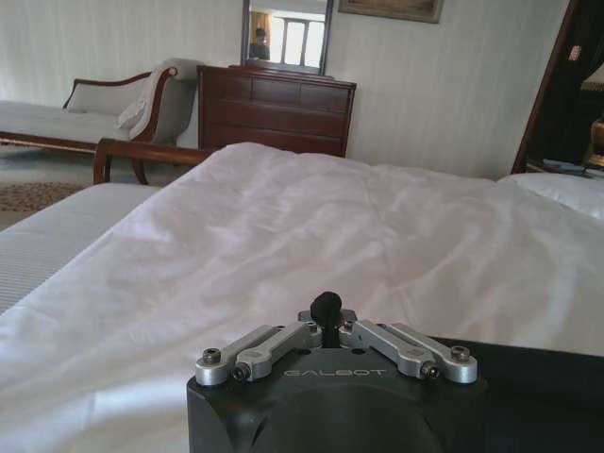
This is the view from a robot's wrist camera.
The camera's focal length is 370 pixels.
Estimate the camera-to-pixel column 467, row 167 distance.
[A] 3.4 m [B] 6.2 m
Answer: A
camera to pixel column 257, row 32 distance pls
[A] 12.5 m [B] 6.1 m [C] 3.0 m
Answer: C
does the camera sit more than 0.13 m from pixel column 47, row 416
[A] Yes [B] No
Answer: A
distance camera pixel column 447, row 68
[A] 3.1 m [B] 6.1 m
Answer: A
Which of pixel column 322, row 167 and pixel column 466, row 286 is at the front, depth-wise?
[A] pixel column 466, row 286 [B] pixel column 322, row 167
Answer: A
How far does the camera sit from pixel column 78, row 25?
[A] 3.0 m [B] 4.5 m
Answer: A
